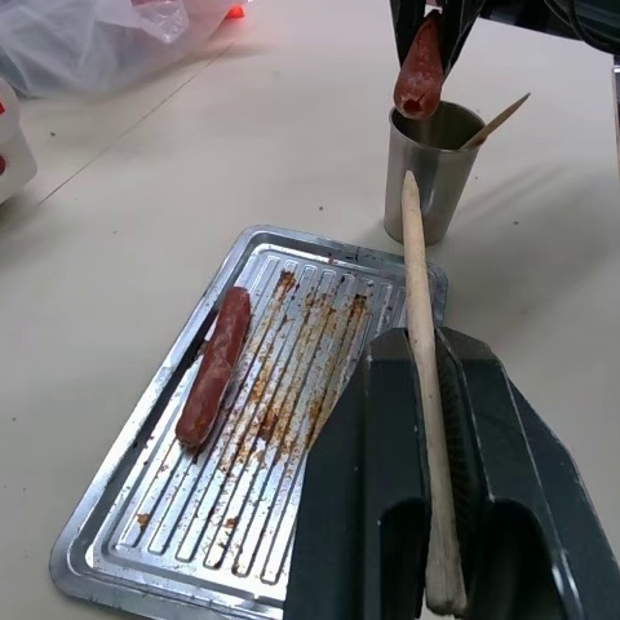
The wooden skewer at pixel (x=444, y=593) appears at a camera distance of 6.4 cm.
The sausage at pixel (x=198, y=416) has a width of 1.6 cm.
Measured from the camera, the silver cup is 29.9 cm away.
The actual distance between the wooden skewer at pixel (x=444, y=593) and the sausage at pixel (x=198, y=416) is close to 19.7 cm.
